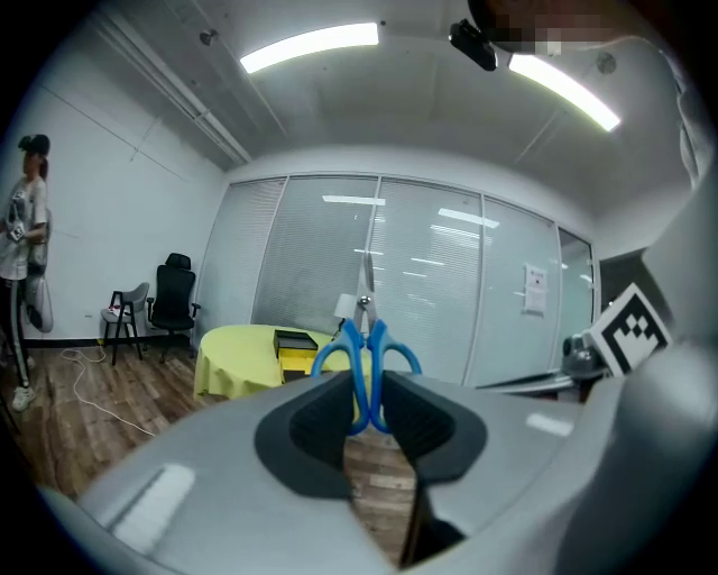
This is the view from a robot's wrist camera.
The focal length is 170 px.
1. distance from camera to pixel [457, 340] in metres?
1.36 meters.
2. Is distance camera to pixel [340, 283] smaller than 2 meters? Yes or no?
Yes.
3. What's the depth to pixel [311, 237] in metres?
1.62 meters.
4. camera to pixel [231, 285] distance pls
Report lengths in metres.
1.67 meters.
